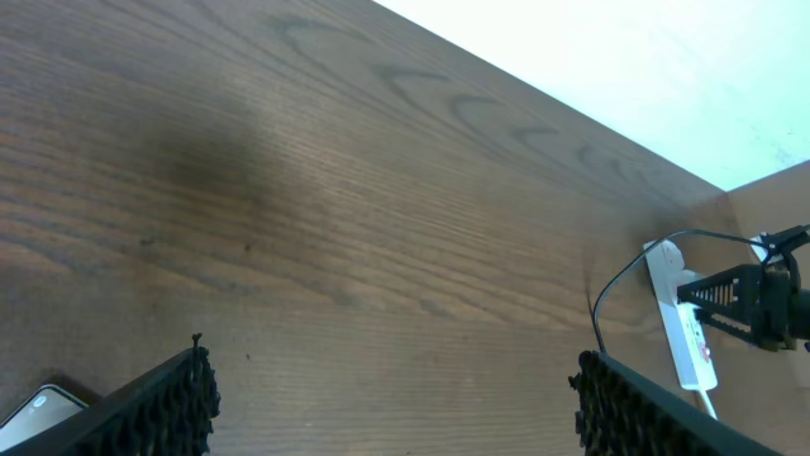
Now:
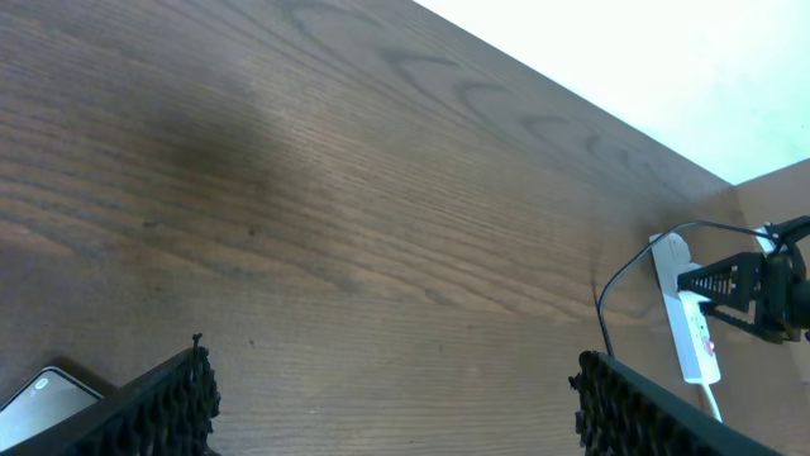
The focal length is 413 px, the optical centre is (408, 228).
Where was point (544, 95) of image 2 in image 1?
[536, 107]
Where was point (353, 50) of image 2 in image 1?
[346, 67]
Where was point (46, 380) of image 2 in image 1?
[44, 398]
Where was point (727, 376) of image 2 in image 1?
[723, 383]
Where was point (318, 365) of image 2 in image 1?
[314, 378]
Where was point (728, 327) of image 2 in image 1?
[724, 334]
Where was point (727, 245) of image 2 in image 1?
[721, 252]
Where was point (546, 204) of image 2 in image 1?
[539, 214]
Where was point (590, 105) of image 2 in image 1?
[581, 116]
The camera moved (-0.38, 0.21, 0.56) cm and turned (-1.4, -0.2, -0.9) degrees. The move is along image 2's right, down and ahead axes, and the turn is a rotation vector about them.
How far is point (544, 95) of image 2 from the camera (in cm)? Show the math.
Match in image 1: (536, 107)
Lens distortion: small
Without the rotation = (536, 107) rotated by (1.4, 0.2, 0.9) degrees = (541, 98)
Shift in x = 541 - 544 = -3 px, too small to triangulate
Depth ≈ 58.1 cm
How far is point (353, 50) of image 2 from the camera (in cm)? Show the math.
Match in image 1: (346, 67)
Lens distortion: small
Without the rotation = (346, 67) rotated by (1.4, 0.2, 0.9) degrees = (350, 54)
Shift in y = 54 - 50 = 4 px, too small to triangulate
Depth ≈ 40.0 cm
